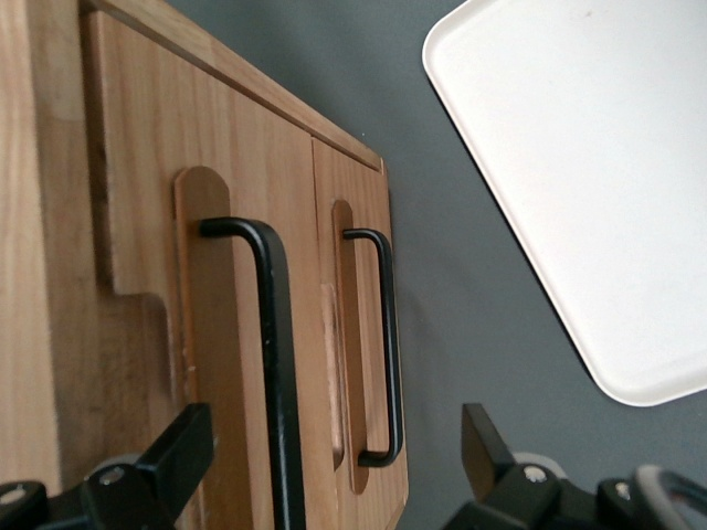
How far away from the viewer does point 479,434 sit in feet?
0.380

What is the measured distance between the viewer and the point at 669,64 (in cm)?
33.6

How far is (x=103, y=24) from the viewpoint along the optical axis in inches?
5.39

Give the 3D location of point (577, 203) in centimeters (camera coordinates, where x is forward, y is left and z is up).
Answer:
(36.4, -18.8, 5.3)

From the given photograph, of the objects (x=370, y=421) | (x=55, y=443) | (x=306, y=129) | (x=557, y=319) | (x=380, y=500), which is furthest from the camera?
(x=557, y=319)

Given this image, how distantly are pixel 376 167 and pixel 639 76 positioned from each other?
0.227 metres

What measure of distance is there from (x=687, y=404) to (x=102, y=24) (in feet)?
1.472

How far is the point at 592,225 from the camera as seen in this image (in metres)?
0.360

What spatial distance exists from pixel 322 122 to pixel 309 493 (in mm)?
236

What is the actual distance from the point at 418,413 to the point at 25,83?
0.396 m

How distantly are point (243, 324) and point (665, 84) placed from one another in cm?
37.3

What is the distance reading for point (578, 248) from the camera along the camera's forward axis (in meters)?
0.365

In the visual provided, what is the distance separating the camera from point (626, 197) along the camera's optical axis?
0.351 m

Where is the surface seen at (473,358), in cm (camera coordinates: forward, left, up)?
(40.2, -10.9, -8.8)

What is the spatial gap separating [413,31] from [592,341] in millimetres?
330

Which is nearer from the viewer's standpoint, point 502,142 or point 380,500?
point 380,500

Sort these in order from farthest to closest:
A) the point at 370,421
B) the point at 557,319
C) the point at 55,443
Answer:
the point at 557,319 > the point at 370,421 > the point at 55,443

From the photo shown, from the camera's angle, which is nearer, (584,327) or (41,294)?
(41,294)

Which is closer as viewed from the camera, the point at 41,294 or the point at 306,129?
the point at 41,294

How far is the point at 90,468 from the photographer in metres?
0.123

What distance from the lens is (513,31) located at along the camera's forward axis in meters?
0.375

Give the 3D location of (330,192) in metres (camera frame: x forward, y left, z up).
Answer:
(0.297, 0.019, 0.051)

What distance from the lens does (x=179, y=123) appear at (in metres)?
0.168
